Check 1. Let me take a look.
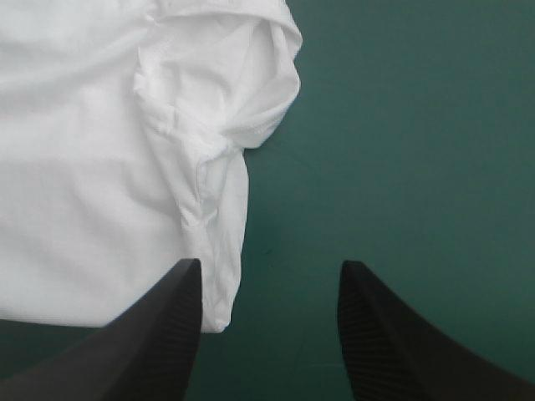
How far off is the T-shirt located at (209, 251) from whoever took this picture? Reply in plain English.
The depth is 292 millimeters.
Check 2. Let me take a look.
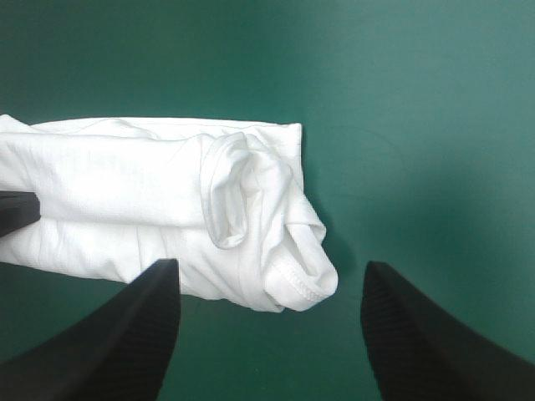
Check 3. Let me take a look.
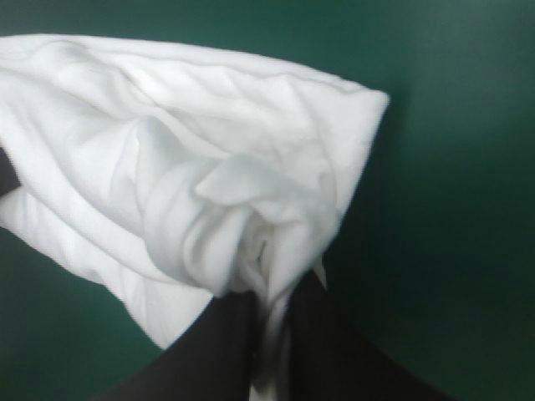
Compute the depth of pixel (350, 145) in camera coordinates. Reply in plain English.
I'd say 110 millimeters.
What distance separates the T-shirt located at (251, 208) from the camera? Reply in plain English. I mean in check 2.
I'd say 241 millimeters.
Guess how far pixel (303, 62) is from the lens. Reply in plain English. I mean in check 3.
That's 121 millimeters.
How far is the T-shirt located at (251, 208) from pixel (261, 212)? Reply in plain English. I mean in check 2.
Around 6 millimeters.
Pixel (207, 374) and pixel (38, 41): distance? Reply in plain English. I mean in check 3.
Around 173 millimeters.
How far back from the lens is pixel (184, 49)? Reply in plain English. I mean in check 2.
Its depth is about 291 millimeters.
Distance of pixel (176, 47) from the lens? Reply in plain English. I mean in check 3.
It's roughly 145 millimeters from the lens.
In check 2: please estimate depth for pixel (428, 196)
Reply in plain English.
227 millimeters.
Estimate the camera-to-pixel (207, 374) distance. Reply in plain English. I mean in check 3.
Around 65 millimeters.
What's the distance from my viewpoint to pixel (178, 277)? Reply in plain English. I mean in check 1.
Approximately 104 millimeters.
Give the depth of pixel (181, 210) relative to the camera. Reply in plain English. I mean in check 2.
About 237 millimeters from the camera.
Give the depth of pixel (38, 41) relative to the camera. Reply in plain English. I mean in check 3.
Roughly 181 millimeters from the viewpoint.
